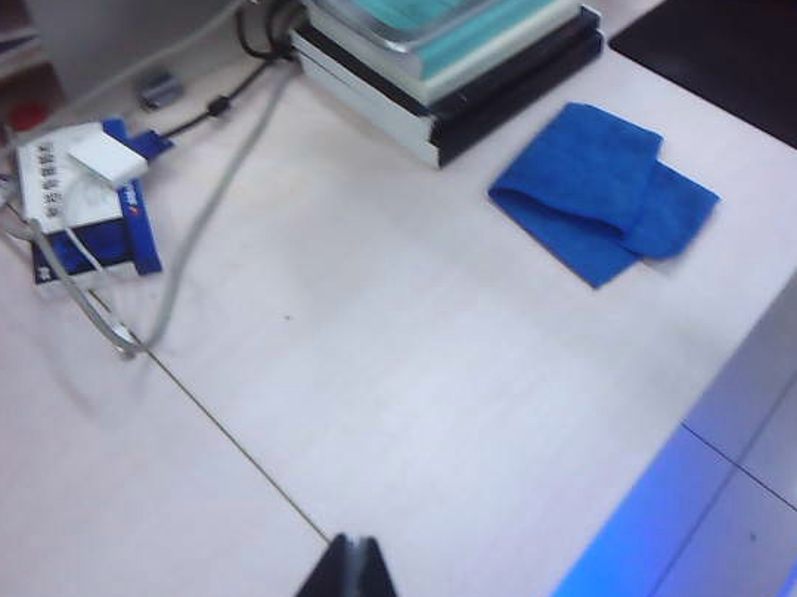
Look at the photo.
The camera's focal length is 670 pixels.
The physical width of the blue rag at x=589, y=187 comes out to eighteen centimetres.
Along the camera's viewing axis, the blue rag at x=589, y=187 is sixty-six centimetres out.
